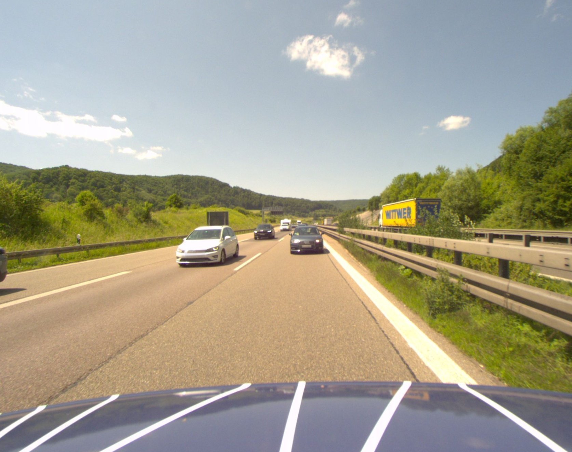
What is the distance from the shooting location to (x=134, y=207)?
110 ft

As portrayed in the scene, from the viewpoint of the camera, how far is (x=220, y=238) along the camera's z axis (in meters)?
14.0

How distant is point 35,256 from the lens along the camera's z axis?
46.5 feet

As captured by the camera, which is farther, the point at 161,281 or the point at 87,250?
the point at 87,250

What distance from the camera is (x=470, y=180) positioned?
1715 inches

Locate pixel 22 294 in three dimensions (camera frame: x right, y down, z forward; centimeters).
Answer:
(-706, 185, 879)

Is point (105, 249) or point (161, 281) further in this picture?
point (105, 249)

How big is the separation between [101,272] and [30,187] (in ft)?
40.4

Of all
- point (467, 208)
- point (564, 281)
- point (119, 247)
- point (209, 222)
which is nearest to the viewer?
point (564, 281)

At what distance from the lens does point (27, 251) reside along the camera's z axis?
15.6 m

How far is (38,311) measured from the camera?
6954mm

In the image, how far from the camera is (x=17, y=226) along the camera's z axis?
18.6 metres

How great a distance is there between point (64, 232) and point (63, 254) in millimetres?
7300

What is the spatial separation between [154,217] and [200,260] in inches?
1071

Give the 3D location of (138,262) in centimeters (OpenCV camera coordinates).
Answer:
(-714, 178, 1568)

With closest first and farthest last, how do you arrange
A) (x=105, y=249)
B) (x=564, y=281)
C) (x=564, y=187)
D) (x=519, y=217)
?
(x=564, y=281) → (x=105, y=249) → (x=564, y=187) → (x=519, y=217)

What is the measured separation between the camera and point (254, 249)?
20.0 metres

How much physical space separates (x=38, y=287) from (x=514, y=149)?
5691 cm

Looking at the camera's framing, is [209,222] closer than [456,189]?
No

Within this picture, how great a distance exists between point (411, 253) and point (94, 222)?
2375 centimetres

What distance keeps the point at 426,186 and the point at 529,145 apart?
115 feet

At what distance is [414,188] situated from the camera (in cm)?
7365

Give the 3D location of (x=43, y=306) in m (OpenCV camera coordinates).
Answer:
(-5.43, 1.83, 7.35)
